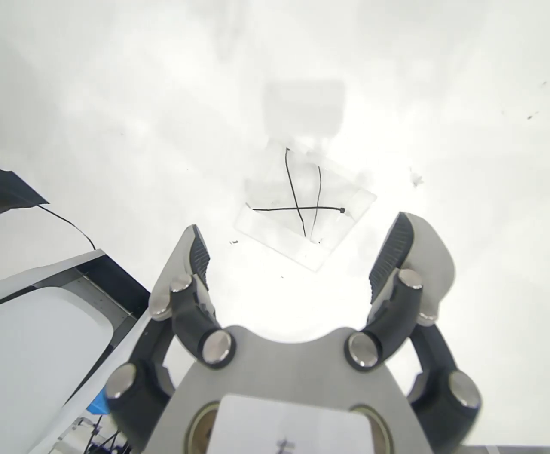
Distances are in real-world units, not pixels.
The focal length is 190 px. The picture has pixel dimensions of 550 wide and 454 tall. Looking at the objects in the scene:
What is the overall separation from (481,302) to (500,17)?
9.64 inches

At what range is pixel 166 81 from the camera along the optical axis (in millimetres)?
174

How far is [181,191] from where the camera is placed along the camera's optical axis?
0.22 meters

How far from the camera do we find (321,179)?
0.18 metres

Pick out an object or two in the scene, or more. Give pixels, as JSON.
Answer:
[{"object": "clear square sheet", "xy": [334, 231]}]

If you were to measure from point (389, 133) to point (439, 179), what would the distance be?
0.197 feet

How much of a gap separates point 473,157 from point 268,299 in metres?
0.27

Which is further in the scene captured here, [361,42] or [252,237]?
[252,237]

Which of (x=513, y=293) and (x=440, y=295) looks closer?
(x=440, y=295)

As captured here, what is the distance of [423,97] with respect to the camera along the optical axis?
143mm

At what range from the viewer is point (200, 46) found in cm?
15.8

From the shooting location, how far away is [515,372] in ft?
0.76

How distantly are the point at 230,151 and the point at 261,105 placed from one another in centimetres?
5.3

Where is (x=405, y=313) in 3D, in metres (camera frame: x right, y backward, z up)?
(0.039, -0.065, -0.035)

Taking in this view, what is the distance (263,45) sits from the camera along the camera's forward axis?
0.489 ft

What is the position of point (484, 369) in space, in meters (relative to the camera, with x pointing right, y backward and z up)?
(0.245, -0.241, -0.199)

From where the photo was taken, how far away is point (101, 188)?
24.2 centimetres

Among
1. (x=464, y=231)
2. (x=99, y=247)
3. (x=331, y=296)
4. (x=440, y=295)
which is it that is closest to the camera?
(x=440, y=295)
